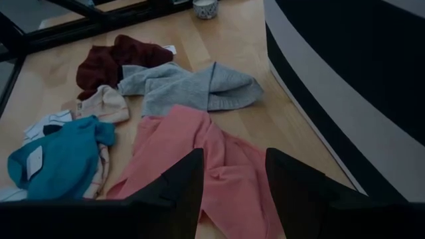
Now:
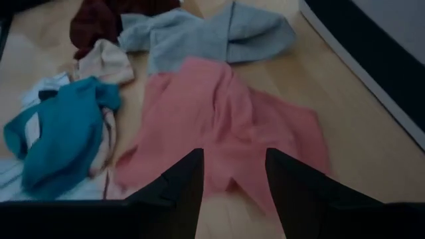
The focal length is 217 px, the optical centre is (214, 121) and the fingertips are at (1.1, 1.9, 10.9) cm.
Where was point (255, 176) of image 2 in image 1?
[223, 208]
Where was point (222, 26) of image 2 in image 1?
[204, 81]
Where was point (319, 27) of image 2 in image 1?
[283, 85]
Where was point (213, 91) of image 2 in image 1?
[194, 135]
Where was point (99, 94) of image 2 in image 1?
[98, 131]
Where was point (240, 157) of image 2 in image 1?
[212, 191]
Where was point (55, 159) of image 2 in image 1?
[55, 186]
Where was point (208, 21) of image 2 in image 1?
[194, 76]
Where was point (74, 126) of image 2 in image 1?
[73, 159]
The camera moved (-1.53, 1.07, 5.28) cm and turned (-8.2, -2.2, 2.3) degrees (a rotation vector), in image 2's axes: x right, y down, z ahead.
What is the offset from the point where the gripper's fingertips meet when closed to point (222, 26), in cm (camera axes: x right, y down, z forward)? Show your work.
Match in image 1: (204, 81)
Lens distortion: small
Corrected for the turn = (204, 81) rotated by (8.2, 2.2, -2.3) degrees = (210, 48)
Shift in y = 48 - 26 = 22 px
Pixels from centre = 48 - 121 = -73 px
Depth = (focal length * move down - pixels from centre * move ahead) / shift = (217 * 1.07 - (-73) * 5.28) / 22 = (232.19 - (-385.44)) / 22 = 617.63 / 22 = 28.1 cm
Right of the camera: about 0.9 cm
Down from the camera: about -12.4 cm
Offset = (right, down, depth) - fingertips = (0.9, -12.4, 28.1) - (1.1, 1.9, 10.9) = (-0.2, -14.3, 17.2) cm
Between the fingers? no
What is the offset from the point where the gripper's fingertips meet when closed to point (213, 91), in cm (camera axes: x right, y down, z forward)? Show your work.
Match in image 1: (194, 135)
Lens distortion: small
Corrected for the turn = (194, 135) rotated by (8.2, 2.2, -2.3) degrees = (202, 105)
Shift in y = 105 - 91 = 14 px
Pixels from centre = 105 - 121 = -16 px
Depth = (focal length * move down - pixels from centre * move ahead) / shift = (217 * 1.07 - (-16) * 5.28) / 14 = (232.19 - (-84.48)) / 14 = 316.67 / 14 = 22.6 cm
Right of the camera = (x - centre x) * depth / focal length = (213 - 214) * 22.6 / 217 = -0.1 cm
Down from the camera = (y - centre y) * depth / focal length = (91 - 121) * 22.6 / 217 = -3.1 cm
Offset = (right, down, depth) - fingertips = (-0.1, -3.1, 22.6) - (1.1, 1.9, 10.9) = (-1.2, -5.0, 11.7) cm
Between the fingers? no
